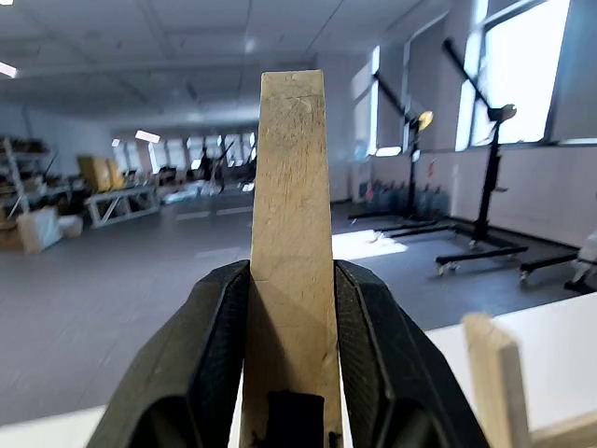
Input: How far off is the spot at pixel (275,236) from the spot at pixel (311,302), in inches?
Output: 1.0 in
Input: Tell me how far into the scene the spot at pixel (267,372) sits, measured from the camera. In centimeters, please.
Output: 8.1 cm
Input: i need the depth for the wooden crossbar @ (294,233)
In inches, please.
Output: 3.9 in
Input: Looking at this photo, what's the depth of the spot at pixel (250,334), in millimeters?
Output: 84 mm
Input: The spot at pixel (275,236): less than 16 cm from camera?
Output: Yes
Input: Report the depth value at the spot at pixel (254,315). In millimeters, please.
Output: 86 mm
